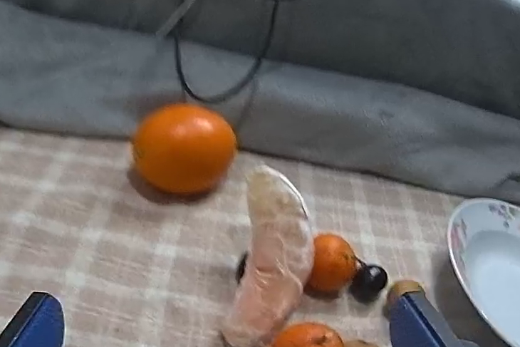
**Question:** Which direction, left or right, must x grow across the image so that the peeled pomelo segment gets a larger x than the tangerine seen at (182,146)?
**Answer:** right

**Question:** If the arm slides the peeled pomelo segment to the left in the image, does that move it toward or away from the tangerine seen at (182,146)?
**Answer:** toward

**Question:** Rotating the picture 90 degrees counterclockwise, which would sit farther right, the peeled pomelo segment or the tangerine seen at (182,146)?
**Answer:** the peeled pomelo segment

**Question:** Suppose a haze effect is added that grows stronger toward the bottom of the picture; which of the peeled pomelo segment or the tangerine seen at (182,146) looks hazier?
**Answer:** the peeled pomelo segment

